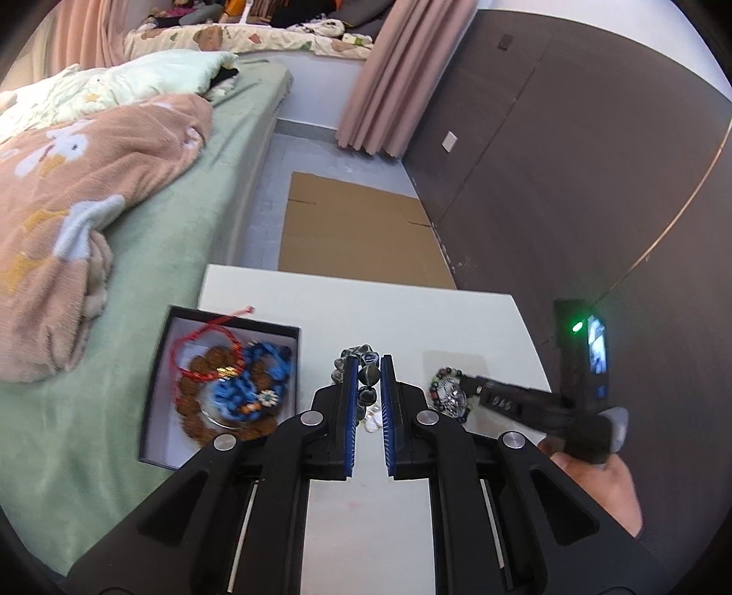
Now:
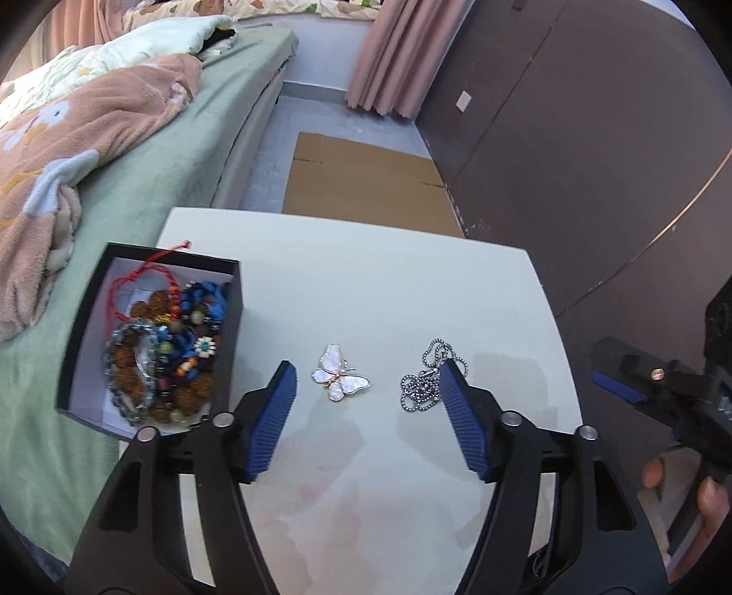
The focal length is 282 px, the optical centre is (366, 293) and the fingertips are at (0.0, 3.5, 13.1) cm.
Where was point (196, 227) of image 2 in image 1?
[233, 285]
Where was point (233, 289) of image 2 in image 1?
[294, 352]
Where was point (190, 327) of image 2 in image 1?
[251, 378]
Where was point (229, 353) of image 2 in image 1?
[292, 405]
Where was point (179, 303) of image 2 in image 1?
[243, 358]
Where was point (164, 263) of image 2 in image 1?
[226, 326]
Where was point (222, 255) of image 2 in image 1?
[278, 319]
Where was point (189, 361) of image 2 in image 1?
[251, 404]
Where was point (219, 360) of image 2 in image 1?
[283, 411]
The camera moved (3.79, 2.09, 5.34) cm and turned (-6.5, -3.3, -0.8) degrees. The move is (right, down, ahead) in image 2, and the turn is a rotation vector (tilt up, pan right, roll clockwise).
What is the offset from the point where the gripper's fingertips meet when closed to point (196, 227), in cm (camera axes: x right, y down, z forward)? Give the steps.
Same point in image 1: (233, 285)
Lens distortion: too large to triangulate
Depth ~ 22.4 cm
Right of the camera ~ -15.9 cm
Down from the camera ~ -6.2 cm
From the fingertips = (right, down, depth) - fingertips = (-15.9, -6.2, 22.4) - (0.0, 3.5, 13.1) = (-15.9, -9.7, 9.3) cm
If I closed now, would that point be between the fingertips? no
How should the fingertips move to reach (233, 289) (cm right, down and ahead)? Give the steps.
Same point in image 1: (294, 352)
Lens distortion: too large to triangulate
Depth ~ 15.1 cm
Right of the camera ~ -7.7 cm
Down from the camera ~ -0.2 cm
From the fingertips = (right, down, depth) - fingertips = (-7.7, -0.2, 15.1) - (0.0, 3.5, 13.1) = (-7.7, -3.7, 2.0) cm
If I closed now, would that point be between the fingertips? no
